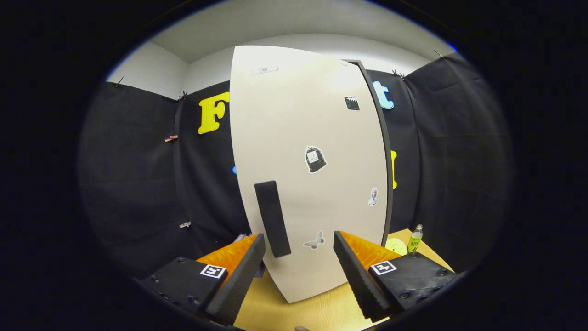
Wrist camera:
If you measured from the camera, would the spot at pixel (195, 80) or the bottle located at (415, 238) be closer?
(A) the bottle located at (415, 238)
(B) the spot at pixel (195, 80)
(A)

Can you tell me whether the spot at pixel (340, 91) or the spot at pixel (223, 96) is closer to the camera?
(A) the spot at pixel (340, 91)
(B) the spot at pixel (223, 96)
(A)

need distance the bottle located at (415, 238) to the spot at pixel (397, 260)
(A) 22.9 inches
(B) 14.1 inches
(A)

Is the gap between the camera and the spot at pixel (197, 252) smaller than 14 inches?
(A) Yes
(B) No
(B)

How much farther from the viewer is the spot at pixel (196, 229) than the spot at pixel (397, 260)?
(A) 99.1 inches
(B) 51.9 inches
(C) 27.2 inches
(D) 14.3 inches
(C)

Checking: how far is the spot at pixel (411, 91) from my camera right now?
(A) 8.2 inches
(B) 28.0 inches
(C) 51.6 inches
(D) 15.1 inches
(B)

